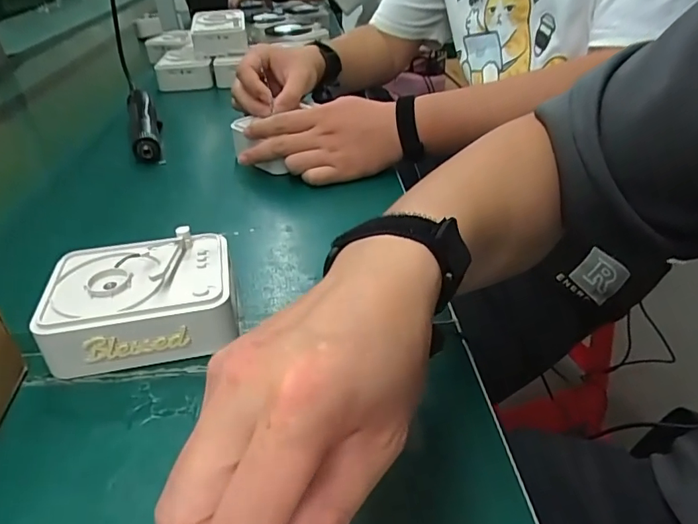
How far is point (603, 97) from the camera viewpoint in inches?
11.98

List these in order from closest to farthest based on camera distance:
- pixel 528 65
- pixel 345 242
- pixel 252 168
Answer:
pixel 345 242 < pixel 252 168 < pixel 528 65

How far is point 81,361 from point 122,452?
7.4 cm

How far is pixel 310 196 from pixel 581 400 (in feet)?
2.260

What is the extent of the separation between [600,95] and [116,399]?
1.178ft

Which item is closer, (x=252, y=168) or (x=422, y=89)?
(x=252, y=168)

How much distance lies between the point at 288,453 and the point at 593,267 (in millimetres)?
575

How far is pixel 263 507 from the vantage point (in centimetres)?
15.0

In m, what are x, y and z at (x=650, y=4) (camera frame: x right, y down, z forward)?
(0.300, -0.255, 0.496)

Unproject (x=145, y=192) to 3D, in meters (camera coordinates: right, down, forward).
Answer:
(-0.232, -0.080, 0.570)

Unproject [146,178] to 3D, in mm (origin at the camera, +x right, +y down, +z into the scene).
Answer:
(-244, -100, 601)

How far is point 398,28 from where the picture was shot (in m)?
0.833

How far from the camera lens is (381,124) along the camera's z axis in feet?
1.839

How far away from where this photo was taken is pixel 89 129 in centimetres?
130.5

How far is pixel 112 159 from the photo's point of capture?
0.689 metres

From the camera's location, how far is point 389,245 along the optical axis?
0.768 ft

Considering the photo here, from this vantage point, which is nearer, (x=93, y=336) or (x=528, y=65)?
(x=93, y=336)

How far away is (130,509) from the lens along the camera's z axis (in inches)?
10.30

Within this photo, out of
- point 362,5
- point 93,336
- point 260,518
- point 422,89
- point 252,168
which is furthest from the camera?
point 422,89

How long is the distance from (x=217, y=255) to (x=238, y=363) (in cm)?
22.2

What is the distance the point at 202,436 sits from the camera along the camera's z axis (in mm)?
167

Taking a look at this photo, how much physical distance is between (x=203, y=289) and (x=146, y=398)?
7.9 cm
